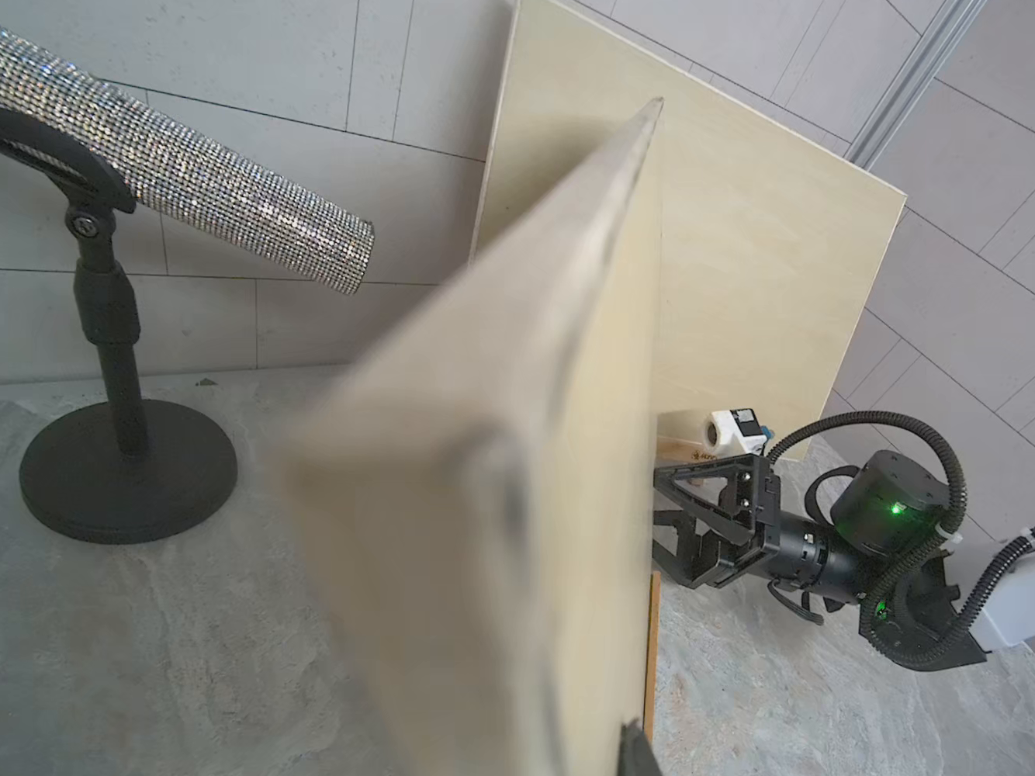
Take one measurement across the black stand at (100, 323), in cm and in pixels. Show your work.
True size ~ 21.7 cm
Opposite edges: (65, 135), (141, 542)
Size in pixels = sqrt((141 - 65)**2 + (542 - 135)**2) = 414 px
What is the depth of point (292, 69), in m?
0.350
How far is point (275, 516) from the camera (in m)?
0.372
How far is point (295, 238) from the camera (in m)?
0.256
